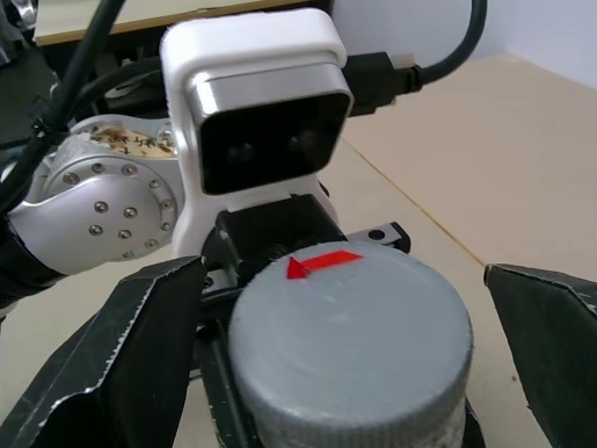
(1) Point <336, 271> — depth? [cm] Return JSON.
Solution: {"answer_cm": 10.0}
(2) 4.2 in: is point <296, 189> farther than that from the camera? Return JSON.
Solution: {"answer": true}
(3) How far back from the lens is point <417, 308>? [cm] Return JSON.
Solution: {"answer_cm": 9.0}
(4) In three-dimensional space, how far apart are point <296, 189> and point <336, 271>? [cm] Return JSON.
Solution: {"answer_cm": 6.1}
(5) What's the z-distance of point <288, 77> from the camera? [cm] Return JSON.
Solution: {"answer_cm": 11.6}
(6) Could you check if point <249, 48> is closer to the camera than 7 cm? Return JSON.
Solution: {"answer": false}
